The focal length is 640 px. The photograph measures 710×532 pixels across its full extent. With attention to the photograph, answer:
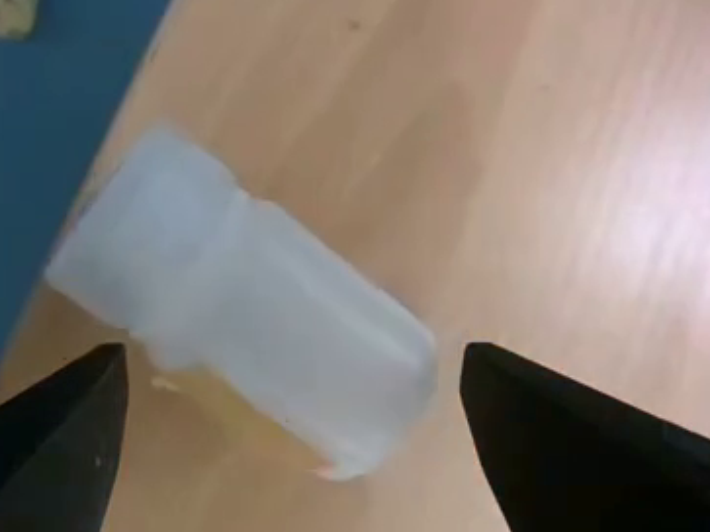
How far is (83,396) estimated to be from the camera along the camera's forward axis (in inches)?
3.10

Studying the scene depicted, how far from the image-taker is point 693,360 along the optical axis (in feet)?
0.638

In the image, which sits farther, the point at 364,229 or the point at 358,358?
the point at 364,229

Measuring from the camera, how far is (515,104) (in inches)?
6.53

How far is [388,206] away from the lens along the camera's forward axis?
14.5cm

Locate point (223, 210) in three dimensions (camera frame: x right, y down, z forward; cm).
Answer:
(-2.2, -0.9, 10.4)

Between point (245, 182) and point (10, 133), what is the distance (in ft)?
0.517

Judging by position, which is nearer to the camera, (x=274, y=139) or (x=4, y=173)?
(x=274, y=139)

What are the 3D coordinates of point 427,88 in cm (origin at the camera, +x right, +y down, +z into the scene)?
(1.6, -4.1, 15.2)

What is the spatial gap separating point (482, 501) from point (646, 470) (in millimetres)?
90

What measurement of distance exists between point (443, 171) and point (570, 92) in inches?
1.86

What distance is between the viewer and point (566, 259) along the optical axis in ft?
0.564

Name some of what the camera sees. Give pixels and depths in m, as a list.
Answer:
- translucent white plastic bottle [245,304]: 0.102 m

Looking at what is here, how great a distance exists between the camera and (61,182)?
0.241 metres

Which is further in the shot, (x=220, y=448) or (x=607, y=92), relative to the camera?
(x=607, y=92)

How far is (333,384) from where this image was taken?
0.107 m

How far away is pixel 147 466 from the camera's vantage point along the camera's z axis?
0.115 metres

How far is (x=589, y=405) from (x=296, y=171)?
0.074m
